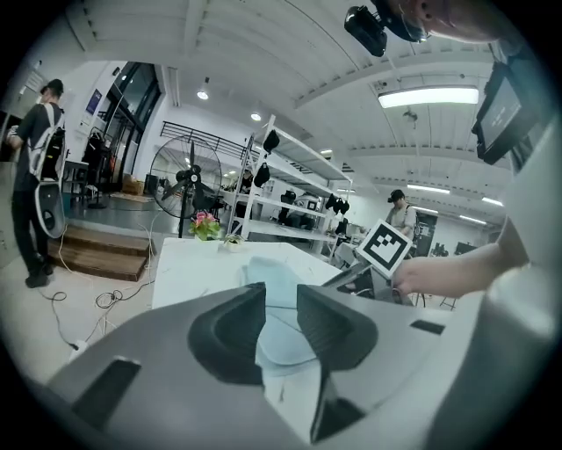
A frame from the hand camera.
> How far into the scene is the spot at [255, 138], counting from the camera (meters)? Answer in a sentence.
Looking through the camera, the spot at [255, 138] is about 1.73 m away.
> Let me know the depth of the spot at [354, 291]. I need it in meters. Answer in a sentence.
The camera's distance to the spot at [354, 291] comes out to 0.19 m.
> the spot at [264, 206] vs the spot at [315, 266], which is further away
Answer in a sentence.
As for the spot at [264, 206] and the spot at [315, 266], the farther away is the spot at [264, 206].
